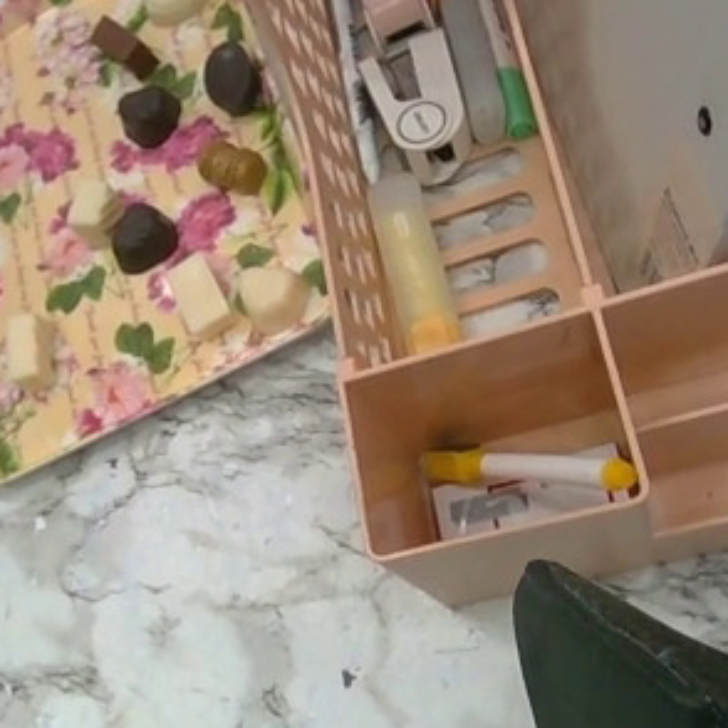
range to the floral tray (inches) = 21.8
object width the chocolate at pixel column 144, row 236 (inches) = 1.1
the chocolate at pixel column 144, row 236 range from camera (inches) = 18.2
